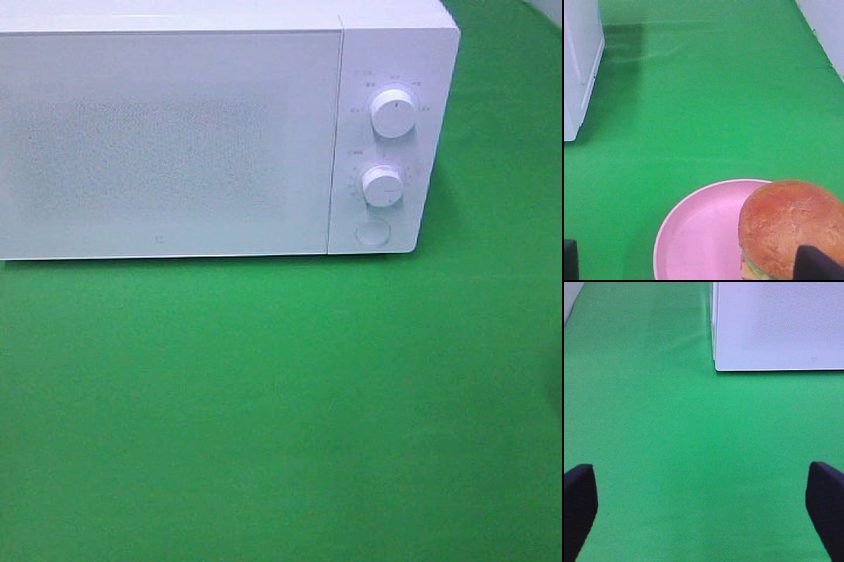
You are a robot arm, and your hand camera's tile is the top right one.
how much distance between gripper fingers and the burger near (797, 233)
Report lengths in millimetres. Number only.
220
